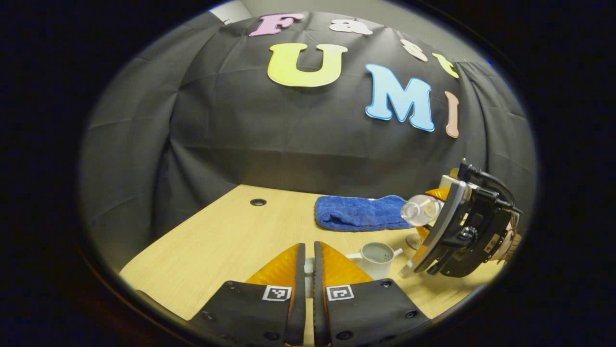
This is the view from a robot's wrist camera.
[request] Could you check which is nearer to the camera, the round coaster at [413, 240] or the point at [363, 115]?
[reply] round coaster at [413, 240]
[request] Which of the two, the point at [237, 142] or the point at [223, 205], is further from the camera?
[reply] point at [237, 142]
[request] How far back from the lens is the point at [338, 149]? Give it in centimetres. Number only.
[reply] 58.8
